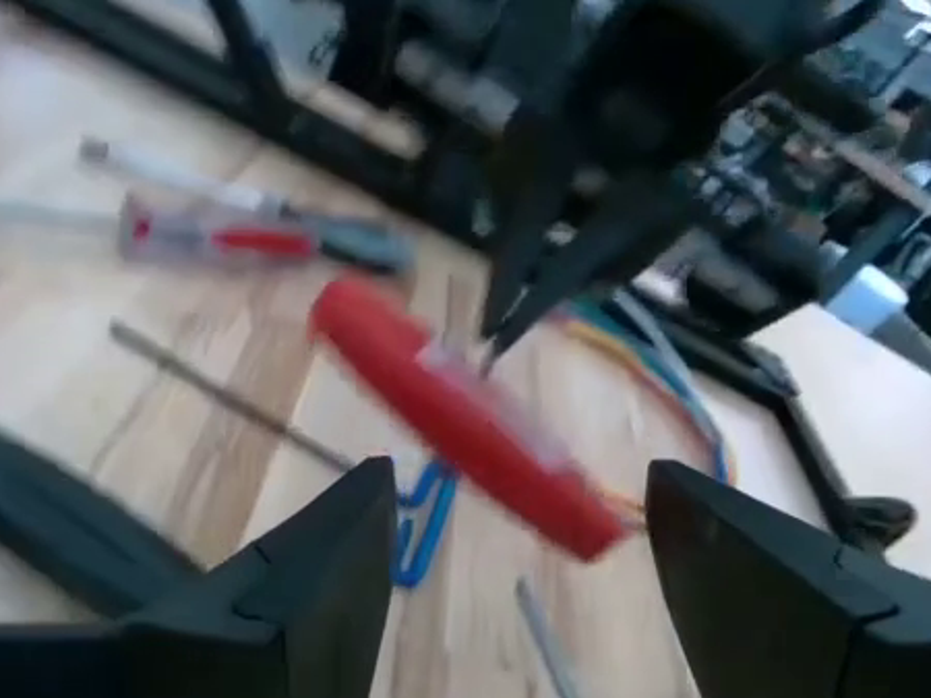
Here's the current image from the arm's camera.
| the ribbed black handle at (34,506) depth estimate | 20.1 centimetres |
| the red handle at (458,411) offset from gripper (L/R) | Left: 1.2 centimetres |
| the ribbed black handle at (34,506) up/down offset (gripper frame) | Down: 5.2 centimetres |
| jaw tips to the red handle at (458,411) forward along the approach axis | 1.3 centimetres |
